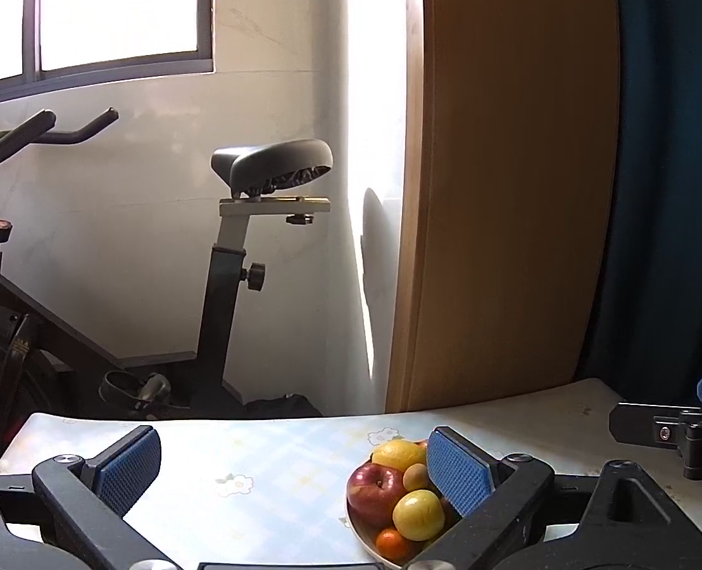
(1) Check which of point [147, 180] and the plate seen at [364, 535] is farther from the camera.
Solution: point [147, 180]
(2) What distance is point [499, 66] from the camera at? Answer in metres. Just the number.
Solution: 0.496
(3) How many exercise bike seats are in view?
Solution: There is one exercise bike seat in view.
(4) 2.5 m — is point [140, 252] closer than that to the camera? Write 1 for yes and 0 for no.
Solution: 1
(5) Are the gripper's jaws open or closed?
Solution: The gripper's jaws are open.
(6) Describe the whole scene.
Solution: A gripper with blue pads reaches over a table with a pale patterned cloth, where a bowl of fruit sits. Behind the table there is an exercise bike against a light wall under a window. A tall brown wooden panel and a dark blue-green curtain are on the right.
